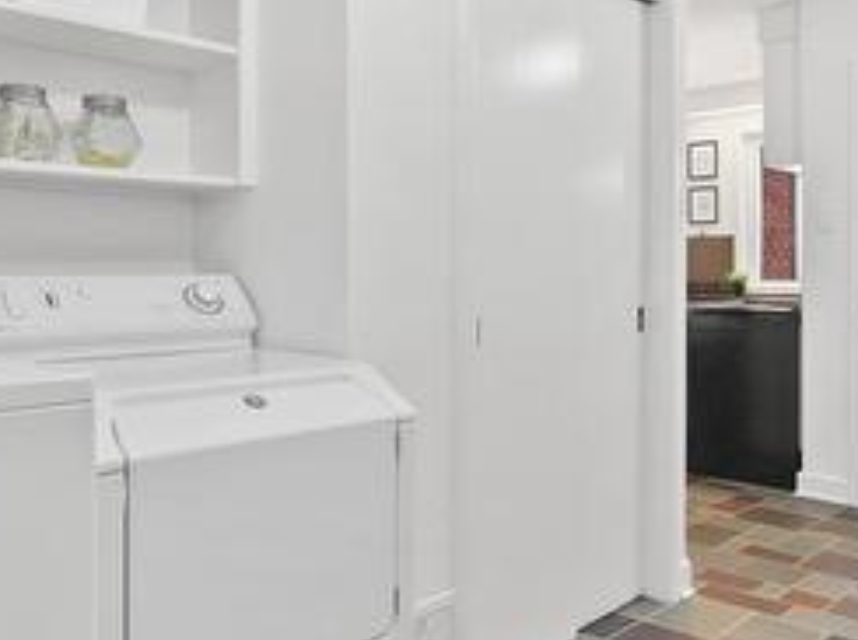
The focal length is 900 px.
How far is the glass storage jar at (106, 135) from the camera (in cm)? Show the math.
Edges: (107, 93), (107, 168)
Physical size ≈ 17.0 cm
Size in the image = 168 - 93 = 75 px
Depth = focal length × physical size / size in the image = 900 × 17.0 / 75 = 204.0 cm
